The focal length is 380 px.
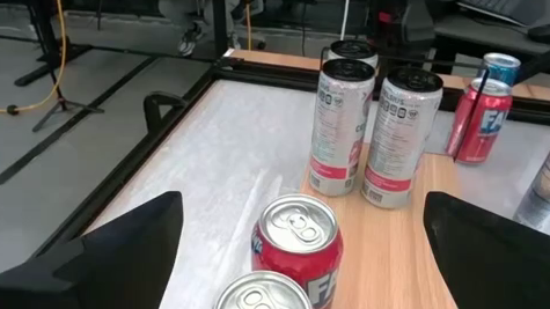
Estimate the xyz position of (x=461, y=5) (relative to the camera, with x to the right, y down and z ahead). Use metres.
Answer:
(0.501, -0.402, 1.000)

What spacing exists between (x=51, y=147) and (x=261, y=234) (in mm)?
2209

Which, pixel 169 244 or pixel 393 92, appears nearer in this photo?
pixel 169 244

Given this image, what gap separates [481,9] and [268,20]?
278.2 cm

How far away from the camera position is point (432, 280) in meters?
0.370

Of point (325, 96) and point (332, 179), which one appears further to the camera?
point (332, 179)

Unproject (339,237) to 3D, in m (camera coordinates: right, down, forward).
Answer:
(0.044, 0.057, 0.259)

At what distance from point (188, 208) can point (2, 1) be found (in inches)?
191.28

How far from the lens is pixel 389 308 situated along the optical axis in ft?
1.132

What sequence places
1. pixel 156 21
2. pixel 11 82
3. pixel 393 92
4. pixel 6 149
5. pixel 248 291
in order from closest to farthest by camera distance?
pixel 248 291, pixel 393 92, pixel 6 149, pixel 11 82, pixel 156 21

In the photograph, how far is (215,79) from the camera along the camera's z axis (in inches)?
31.64

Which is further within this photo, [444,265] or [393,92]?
[393,92]

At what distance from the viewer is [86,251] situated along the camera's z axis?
6.8cm

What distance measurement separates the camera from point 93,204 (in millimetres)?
481

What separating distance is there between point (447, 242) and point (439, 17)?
3.317 feet

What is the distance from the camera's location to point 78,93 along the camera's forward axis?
8.446ft

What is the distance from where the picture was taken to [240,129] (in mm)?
655

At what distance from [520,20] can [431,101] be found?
804 millimetres

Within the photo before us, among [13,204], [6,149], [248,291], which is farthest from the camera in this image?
[6,149]

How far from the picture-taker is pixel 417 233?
0.417 meters

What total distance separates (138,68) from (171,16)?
682mm

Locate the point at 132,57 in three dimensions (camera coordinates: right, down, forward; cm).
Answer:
(-120.7, -82.4, 311.0)

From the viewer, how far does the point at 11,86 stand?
2.651 meters
